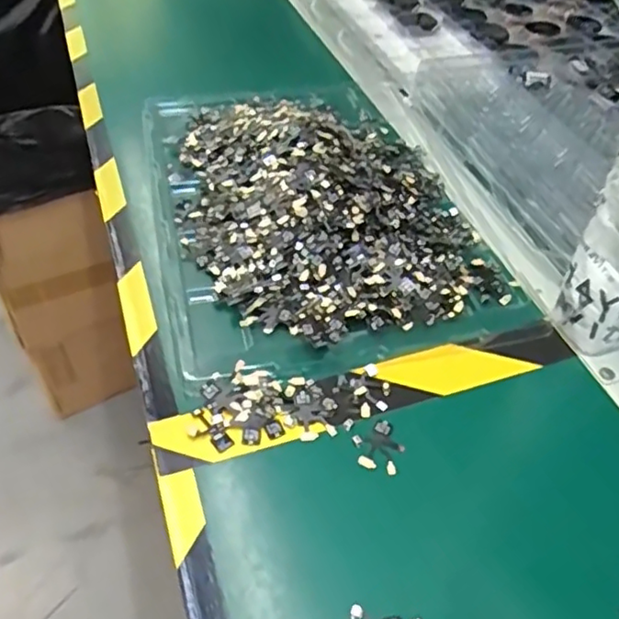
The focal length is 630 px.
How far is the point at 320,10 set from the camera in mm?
816

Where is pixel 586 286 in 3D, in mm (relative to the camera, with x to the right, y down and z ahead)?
(187, -16, 428)

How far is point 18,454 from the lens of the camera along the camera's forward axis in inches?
48.87

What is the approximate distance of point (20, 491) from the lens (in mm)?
1186

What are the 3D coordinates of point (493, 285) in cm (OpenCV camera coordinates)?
(14.6, -1.9, 50.0)

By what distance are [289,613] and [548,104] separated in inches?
21.76

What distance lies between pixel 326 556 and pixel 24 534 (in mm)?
976

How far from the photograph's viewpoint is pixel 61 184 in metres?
0.954

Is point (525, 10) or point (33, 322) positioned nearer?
point (525, 10)

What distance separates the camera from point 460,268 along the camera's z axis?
0.505 metres

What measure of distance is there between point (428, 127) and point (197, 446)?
0.418m

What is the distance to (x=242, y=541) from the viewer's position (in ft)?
1.151

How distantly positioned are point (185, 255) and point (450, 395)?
23.6cm

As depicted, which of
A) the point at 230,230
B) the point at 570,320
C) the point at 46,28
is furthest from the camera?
the point at 46,28

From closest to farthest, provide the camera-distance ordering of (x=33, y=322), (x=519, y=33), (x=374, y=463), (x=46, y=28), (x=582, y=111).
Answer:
(x=374, y=463), (x=582, y=111), (x=519, y=33), (x=33, y=322), (x=46, y=28)

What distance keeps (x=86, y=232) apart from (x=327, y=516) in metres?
0.788

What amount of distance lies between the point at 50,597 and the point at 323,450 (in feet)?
2.873

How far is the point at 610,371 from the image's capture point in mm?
450

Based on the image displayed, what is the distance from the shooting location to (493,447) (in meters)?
0.404

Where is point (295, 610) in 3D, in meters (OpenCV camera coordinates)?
(-0.007, 0.156, 0.329)

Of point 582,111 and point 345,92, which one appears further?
point 345,92

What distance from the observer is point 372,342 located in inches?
17.73

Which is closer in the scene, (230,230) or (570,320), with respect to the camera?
(570,320)
